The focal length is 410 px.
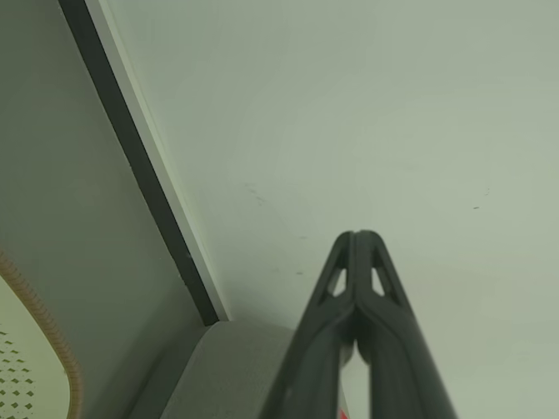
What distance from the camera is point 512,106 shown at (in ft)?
1.81

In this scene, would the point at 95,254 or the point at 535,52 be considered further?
the point at 95,254

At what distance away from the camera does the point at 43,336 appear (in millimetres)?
419

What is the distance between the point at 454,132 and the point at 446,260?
0.22 meters

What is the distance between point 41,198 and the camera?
0.63 m

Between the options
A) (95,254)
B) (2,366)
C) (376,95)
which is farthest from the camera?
(95,254)

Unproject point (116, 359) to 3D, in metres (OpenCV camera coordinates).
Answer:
(-0.279, 0.261, 0.742)

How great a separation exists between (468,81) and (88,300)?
67.9 centimetres

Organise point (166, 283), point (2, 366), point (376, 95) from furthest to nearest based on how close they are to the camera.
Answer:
point (166, 283)
point (376, 95)
point (2, 366)

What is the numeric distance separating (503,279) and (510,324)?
0.10 m

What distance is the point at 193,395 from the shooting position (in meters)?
0.69

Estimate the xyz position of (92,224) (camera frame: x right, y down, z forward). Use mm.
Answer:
(-298, 26, 715)

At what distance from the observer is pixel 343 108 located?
0.63 metres

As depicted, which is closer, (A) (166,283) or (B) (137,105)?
(B) (137,105)

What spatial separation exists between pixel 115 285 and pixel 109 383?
0.17 meters

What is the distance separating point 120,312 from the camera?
0.76 metres

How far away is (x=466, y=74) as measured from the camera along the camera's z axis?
0.56 m

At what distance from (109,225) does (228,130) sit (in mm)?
266

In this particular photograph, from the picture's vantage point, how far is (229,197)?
0.75 metres

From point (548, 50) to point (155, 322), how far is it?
2.701 ft

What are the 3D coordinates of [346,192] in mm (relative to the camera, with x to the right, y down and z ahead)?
(118, -30, 694)

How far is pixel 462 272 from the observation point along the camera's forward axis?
2.162ft

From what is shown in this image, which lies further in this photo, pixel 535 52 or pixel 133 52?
pixel 133 52
